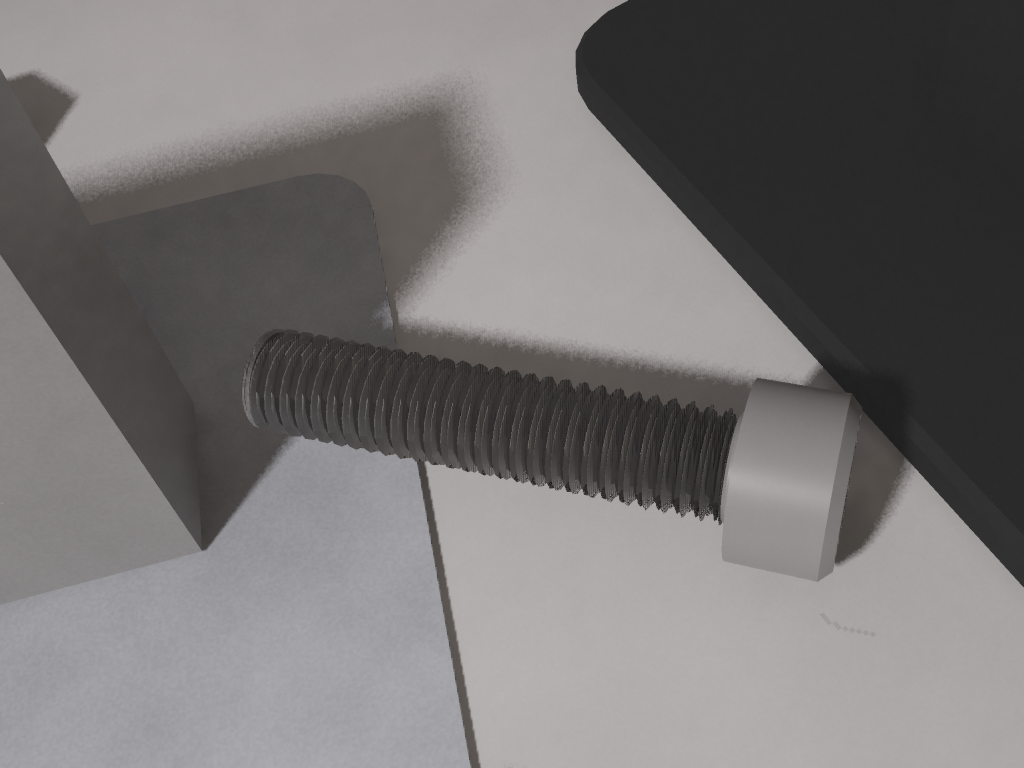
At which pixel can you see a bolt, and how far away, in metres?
[580, 438], 0.191 metres

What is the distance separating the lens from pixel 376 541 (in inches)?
8.24

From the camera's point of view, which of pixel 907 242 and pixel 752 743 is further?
pixel 907 242

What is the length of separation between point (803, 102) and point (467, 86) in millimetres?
87

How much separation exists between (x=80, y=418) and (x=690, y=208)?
13.3cm

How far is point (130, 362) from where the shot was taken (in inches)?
7.80

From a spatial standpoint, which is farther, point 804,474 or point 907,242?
point 907,242

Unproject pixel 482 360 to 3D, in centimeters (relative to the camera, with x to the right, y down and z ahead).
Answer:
(-0.6, -0.5, 23.6)

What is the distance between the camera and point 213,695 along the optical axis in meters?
0.194

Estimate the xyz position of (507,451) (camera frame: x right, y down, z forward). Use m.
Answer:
(-0.001, 0.011, 0.194)

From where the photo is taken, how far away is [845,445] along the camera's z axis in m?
0.173

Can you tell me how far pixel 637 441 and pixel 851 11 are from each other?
0.146 metres

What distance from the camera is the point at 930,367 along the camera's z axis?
0.679 feet

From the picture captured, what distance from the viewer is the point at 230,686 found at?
7.68 inches

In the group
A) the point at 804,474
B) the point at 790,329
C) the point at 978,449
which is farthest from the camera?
the point at 790,329

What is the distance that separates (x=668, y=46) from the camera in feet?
0.907

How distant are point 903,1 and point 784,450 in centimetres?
15.3

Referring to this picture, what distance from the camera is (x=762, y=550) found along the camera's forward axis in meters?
0.178
